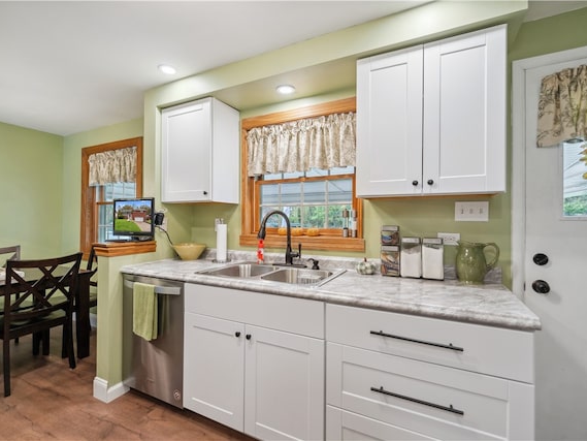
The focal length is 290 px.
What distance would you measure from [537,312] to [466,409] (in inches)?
33.1

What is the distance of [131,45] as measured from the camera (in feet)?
6.52

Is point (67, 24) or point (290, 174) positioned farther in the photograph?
point (290, 174)

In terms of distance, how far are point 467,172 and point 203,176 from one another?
1.85 meters

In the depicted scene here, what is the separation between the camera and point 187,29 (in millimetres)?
1818

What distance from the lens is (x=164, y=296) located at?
1951mm

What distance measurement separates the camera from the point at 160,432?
1788 mm

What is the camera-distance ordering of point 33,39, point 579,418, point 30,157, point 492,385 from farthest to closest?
point 30,157, point 33,39, point 579,418, point 492,385

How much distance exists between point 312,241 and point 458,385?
4.37 ft

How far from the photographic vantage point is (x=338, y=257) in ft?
7.18

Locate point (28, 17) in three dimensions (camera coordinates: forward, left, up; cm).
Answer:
(171, 154, 118)

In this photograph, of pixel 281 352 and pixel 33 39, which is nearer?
pixel 281 352

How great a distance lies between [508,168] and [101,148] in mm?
4238

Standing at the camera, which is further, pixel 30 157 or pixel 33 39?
pixel 30 157

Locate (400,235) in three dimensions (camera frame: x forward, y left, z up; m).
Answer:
(1.98, -0.73, -0.10)

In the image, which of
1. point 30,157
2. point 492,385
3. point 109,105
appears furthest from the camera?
point 30,157

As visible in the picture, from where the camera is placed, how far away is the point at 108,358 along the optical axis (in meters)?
2.10

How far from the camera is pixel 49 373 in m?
2.46

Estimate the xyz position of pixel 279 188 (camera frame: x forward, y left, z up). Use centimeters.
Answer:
(260, 13, 28)

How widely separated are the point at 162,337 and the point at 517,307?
2.00 metres

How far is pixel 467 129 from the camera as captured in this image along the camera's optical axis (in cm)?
153

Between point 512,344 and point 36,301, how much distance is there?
3331 millimetres

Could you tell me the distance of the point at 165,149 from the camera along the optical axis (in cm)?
257
